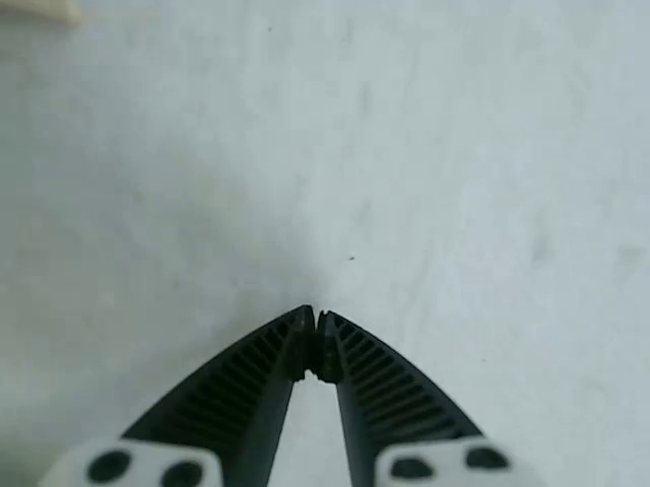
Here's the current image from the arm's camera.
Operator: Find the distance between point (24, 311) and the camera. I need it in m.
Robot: approximately 0.127 meters
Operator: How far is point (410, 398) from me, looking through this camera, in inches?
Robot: approximately 3.7 inches
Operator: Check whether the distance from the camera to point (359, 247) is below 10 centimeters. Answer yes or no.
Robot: no
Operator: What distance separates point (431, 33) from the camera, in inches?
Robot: approximately 5.8 inches
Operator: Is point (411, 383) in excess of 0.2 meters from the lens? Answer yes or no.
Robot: no
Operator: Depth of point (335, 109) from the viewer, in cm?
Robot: approximately 14.2 centimeters
